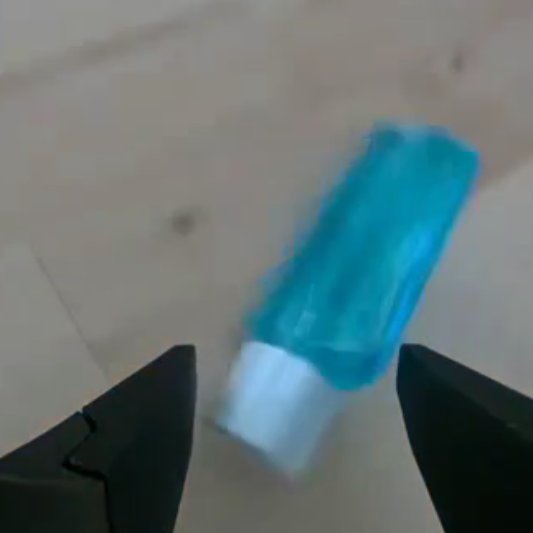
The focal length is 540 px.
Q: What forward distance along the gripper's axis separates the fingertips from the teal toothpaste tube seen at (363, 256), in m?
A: roughly 0.021 metres
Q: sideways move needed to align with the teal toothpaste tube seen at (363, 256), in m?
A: right: 0.017 metres
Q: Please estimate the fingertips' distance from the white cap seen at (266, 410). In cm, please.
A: roughly 1.3 centimetres
